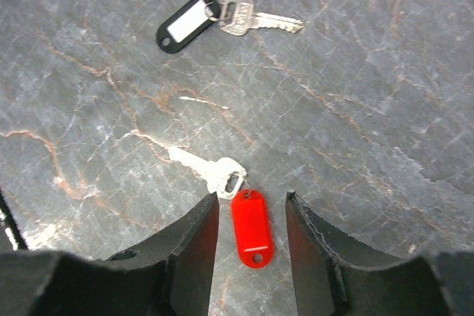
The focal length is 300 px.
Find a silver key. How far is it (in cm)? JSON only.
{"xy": [247, 20], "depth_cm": 18.9}
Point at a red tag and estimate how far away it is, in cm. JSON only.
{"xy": [253, 235], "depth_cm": 17.7}
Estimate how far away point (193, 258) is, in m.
0.084
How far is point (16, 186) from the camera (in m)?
0.208
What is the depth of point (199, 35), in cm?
19.4
